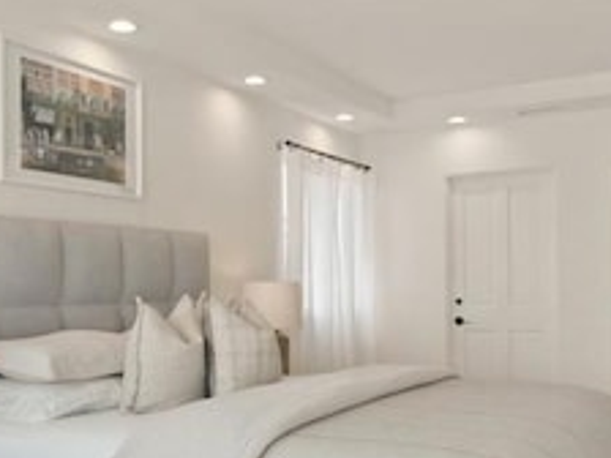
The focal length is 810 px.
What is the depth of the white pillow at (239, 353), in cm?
323.2
